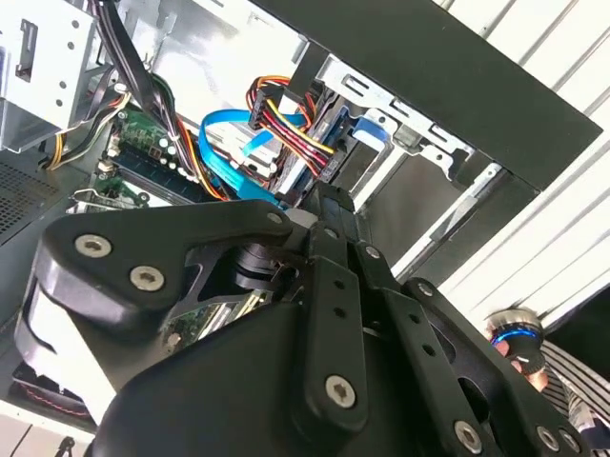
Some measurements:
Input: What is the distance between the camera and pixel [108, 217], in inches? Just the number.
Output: 3.2
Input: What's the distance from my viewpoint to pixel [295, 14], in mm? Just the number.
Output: 149
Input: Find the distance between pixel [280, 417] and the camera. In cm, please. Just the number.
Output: 6.4
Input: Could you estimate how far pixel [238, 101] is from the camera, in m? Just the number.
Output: 0.344
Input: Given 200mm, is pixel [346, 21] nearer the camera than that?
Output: yes
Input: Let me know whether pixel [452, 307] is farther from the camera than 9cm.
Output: yes
